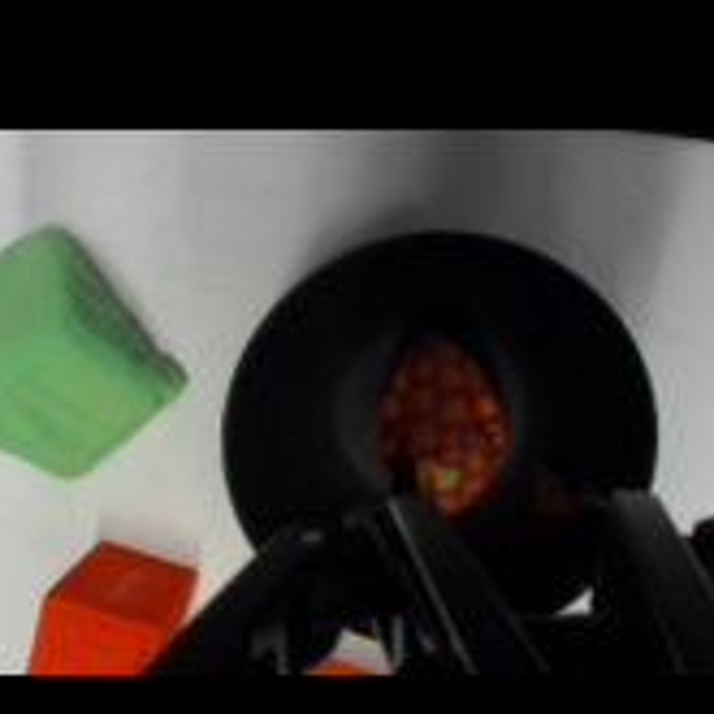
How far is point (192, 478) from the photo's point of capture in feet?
0.90

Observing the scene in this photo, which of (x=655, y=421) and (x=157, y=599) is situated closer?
(x=655, y=421)

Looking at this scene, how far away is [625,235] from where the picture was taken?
0.25 meters

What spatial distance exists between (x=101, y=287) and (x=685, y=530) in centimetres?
32.4

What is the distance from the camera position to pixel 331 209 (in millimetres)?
254

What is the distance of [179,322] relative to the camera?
0.26m

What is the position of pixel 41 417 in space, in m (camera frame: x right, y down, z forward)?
(-0.142, 0.028, 0.240)

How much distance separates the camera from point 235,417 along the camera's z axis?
0.21 m

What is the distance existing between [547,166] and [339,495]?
0.18 meters

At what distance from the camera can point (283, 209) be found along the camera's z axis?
0.836 feet

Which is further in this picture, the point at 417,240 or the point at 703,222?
the point at 703,222

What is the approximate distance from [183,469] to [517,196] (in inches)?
8.43

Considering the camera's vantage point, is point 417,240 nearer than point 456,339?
Yes

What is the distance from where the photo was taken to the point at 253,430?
0.22 metres

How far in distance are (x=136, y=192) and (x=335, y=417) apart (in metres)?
0.14

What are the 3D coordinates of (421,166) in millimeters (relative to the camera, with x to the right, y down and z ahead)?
(30, -87, 250)

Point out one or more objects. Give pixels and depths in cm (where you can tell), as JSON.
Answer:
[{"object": "small round red ball", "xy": [447, 421]}, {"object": "round black bowl", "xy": [292, 382], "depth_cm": 23.7}]

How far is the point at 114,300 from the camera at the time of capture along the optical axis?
25.9 cm
